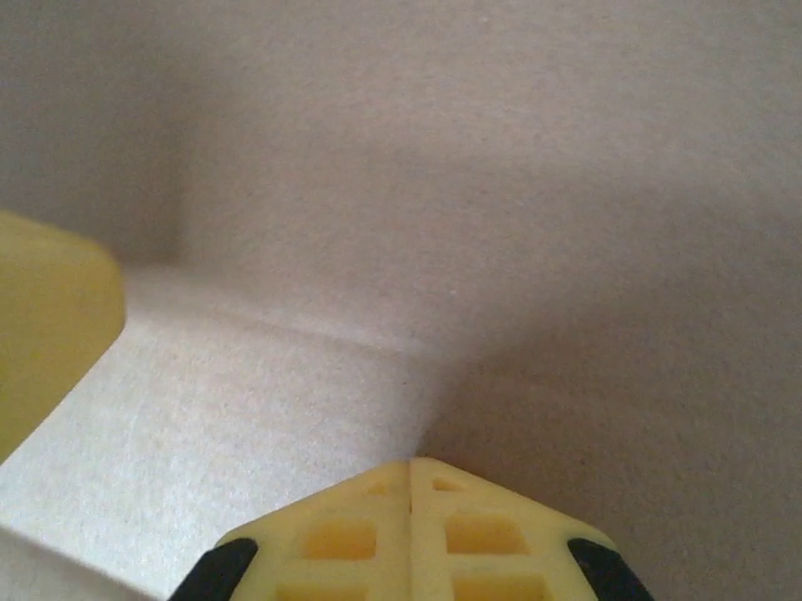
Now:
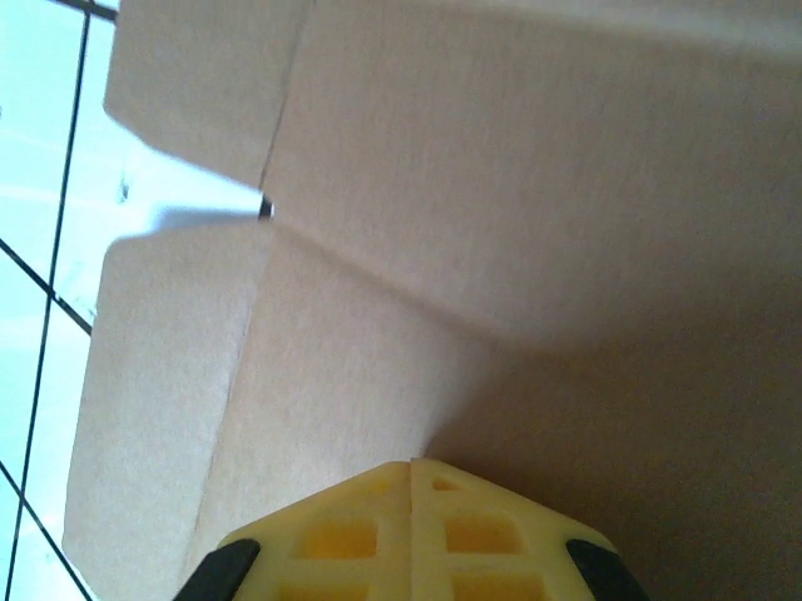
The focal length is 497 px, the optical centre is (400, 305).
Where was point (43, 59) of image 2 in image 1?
out of view
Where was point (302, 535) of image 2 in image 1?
on the gripper
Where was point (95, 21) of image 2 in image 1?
out of view
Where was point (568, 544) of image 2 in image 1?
on the gripper
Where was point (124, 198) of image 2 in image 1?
out of view
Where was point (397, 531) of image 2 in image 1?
on the gripper
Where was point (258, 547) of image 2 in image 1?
on the gripper
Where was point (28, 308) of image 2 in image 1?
out of view
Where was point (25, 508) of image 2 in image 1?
out of view
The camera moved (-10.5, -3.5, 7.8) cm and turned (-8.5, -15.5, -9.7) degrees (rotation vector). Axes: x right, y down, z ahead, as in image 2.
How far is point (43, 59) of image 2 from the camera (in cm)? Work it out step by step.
Same point in image 1: out of view, so can't triangulate
Depth ≈ 17.4 cm
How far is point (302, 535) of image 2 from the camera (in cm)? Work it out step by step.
Same point in image 1: it moves with the camera, so can't triangulate
Depth ≈ 6.7 cm
